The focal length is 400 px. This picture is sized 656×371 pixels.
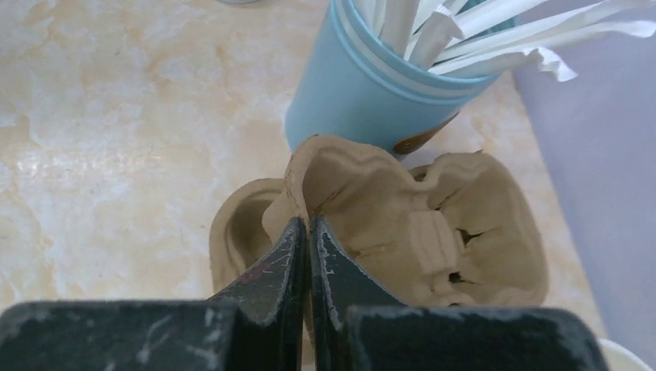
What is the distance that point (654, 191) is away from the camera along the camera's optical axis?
0.324 m

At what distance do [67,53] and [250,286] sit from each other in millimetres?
317

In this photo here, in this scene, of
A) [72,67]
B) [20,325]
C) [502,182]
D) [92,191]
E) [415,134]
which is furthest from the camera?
[72,67]

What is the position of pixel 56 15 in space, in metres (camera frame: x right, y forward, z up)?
(-0.221, 0.315, 0.139)

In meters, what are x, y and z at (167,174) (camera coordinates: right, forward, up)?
(-0.121, 0.298, 0.008)

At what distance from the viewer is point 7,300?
9.59 inches

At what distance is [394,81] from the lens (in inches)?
8.11

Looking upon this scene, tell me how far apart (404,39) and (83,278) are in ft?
0.810

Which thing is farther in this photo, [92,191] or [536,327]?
[92,191]

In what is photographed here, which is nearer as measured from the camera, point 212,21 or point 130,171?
point 130,171

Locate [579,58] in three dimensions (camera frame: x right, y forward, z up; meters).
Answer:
(0.237, 0.376, 0.120)

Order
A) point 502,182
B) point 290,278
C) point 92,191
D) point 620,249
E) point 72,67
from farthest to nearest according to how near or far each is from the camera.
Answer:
point 620,249 > point 72,67 > point 92,191 > point 502,182 > point 290,278

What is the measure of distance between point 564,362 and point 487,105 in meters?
0.421

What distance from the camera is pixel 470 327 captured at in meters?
0.033

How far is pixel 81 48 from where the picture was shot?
0.312 m

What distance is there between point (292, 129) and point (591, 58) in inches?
11.12

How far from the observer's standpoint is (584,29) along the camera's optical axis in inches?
7.01

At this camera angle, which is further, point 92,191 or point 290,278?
point 92,191

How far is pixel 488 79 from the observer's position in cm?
20.8

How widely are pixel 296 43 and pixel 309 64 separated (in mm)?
118

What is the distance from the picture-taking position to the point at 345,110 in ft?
0.804

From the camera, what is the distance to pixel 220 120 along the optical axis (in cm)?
32.5
